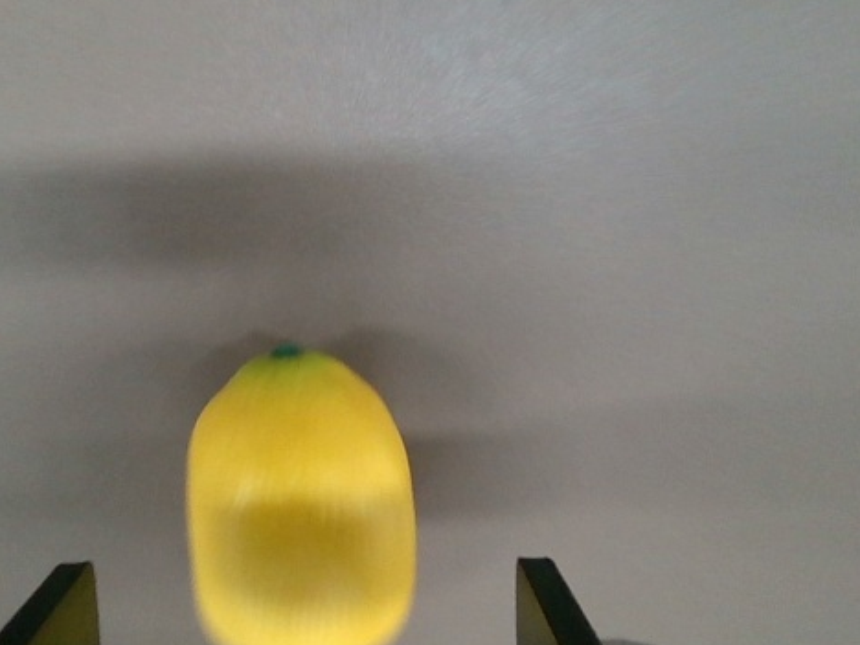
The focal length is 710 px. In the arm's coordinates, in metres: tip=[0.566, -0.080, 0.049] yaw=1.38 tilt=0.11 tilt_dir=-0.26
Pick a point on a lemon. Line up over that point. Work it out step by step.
Lemon: pixel (302, 515)
Spot straight below the gripper: (307, 572)
Offset right in the picture ≈ -0.001 m
Offset up in the picture ≈ 0.013 m
Picture right, in the arm's axes = (cos(yaw), sin(yaw)) = (cos(1.38), sin(1.38)) = (0.190, 0.982)
Picture up, in the arm's axes = (-sin(yaw), cos(yaw)) = (-0.982, 0.190)
Move = offset right × picture right + offset up × picture up = -0.001 × (0.190, 0.982) + 0.013 × (-0.982, 0.190) = (-0.013, 0.001) m
New position = tip + move = (0.566, -0.080) + (-0.013, 0.001) = (0.553, -0.079) m
Distance to move = √((-0.013)² + 0.001²) = 0.013 m
Already lined up (within 0.02 m)? 0.013 < 0.02, so yes
